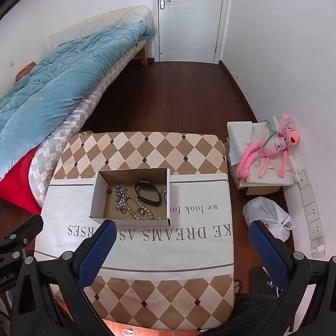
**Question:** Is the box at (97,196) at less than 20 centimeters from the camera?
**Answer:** No.

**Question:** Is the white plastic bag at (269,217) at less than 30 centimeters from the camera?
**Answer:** No.

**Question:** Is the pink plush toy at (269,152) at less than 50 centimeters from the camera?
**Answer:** No.

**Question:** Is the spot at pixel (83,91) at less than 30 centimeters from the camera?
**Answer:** No.

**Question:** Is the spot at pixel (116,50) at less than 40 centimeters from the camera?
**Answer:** No.

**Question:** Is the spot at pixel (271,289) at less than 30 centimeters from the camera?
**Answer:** No.

